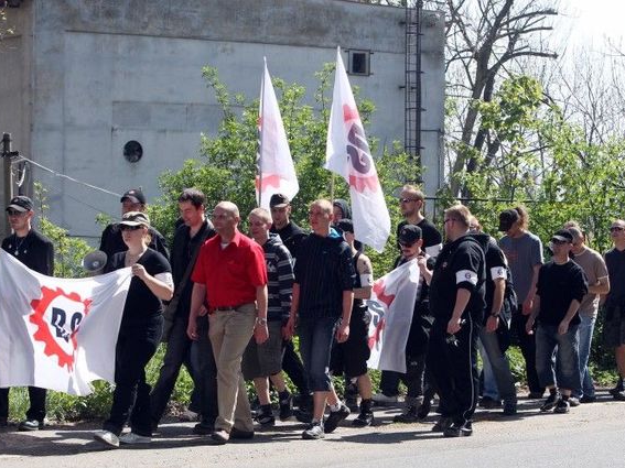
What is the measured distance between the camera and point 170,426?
1202cm

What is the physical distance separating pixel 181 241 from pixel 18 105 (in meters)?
22.5

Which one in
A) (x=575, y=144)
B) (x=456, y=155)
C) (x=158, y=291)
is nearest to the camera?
(x=158, y=291)

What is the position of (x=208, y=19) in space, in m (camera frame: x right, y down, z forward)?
(-2.65, -5.50, 34.10)

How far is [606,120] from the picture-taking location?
124 ft

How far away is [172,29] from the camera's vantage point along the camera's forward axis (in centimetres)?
3367

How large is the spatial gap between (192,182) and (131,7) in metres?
13.4

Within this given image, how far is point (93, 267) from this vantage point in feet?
37.6

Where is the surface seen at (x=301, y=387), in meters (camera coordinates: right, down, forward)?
(-0.10, 1.44, 12.49)

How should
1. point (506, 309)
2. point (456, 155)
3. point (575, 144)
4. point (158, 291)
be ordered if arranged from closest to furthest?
point (158, 291), point (506, 309), point (575, 144), point (456, 155)

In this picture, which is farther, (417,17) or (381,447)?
(417,17)

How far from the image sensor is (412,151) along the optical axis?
37155 millimetres

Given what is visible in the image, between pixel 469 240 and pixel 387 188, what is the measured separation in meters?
9.22

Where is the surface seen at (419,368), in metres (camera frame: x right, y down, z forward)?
(1.03, 1.29, 12.82)

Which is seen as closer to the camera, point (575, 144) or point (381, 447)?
point (381, 447)

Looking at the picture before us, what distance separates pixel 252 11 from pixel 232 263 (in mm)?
24724

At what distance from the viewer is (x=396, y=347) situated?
1290 centimetres

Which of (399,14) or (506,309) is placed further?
(399,14)

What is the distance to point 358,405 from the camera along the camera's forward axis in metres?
13.2

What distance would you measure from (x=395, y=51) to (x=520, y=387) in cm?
2265

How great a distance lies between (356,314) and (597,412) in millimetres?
2934

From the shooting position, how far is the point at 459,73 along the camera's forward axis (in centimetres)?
4388

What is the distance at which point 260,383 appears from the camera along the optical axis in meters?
12.0
